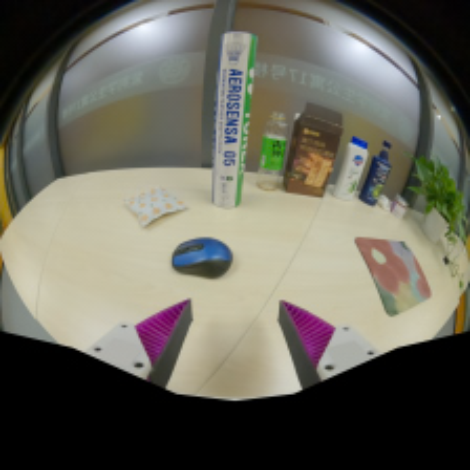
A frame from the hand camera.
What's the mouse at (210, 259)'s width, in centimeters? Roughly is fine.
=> Roughly 6 centimeters.
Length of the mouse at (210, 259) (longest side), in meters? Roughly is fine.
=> It's 0.09 meters long.
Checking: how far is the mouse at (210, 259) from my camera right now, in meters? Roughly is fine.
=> I'd say 0.25 meters.
